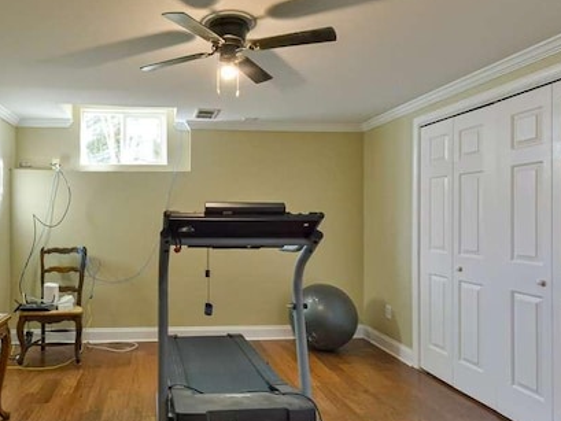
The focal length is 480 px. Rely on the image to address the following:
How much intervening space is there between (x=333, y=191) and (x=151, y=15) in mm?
3191

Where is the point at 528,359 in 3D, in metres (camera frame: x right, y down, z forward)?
(1.47, 0.90, 2.93)

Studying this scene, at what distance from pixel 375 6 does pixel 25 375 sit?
355 centimetres

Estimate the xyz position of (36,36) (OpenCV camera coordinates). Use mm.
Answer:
(-1340, -953, 2572)

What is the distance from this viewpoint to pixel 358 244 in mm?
5254

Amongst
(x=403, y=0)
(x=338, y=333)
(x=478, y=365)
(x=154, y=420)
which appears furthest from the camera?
(x=338, y=333)

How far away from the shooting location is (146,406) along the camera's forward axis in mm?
3044

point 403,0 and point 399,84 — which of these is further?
point 399,84

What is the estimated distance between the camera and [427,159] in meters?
4.05

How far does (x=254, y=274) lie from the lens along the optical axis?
5011mm

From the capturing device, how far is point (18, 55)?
286cm

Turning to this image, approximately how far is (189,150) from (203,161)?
18cm

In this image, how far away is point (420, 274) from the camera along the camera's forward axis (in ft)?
13.5

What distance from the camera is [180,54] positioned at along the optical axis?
2.92m

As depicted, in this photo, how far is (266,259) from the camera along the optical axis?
5049 millimetres

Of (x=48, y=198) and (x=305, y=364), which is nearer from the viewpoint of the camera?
(x=305, y=364)

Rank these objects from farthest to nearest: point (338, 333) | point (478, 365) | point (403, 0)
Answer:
point (338, 333), point (478, 365), point (403, 0)

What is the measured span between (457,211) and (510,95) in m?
0.88

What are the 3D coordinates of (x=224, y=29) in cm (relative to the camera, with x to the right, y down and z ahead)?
(-29, -91, 245)

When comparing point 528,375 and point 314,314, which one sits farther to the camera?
point 314,314

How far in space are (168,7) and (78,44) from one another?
2.49ft

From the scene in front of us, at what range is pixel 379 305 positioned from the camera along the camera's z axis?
487cm

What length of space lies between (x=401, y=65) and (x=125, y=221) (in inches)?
117
